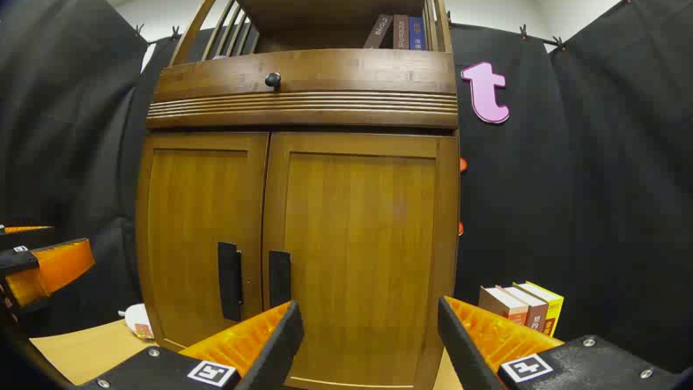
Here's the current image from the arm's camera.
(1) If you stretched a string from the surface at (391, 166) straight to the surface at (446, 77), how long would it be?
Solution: 18.9 centimeters
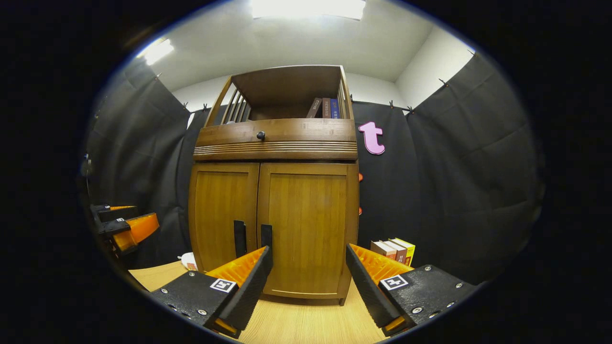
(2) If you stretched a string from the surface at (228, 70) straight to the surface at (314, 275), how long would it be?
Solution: 283.8 centimeters
